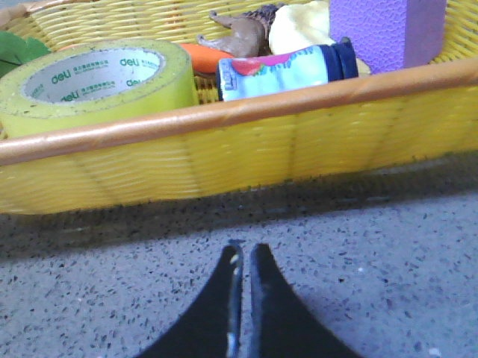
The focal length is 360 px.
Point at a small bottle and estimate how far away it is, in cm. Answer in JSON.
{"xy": [316, 65], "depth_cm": 20.4}
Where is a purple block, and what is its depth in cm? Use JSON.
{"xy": [393, 33], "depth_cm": 24.3}
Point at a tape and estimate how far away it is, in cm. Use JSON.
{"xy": [115, 80], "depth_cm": 25.7}
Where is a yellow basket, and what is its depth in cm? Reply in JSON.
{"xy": [399, 117], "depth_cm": 14.4}
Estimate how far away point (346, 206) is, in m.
0.186
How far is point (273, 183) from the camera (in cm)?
18.1
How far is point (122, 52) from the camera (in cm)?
24.5
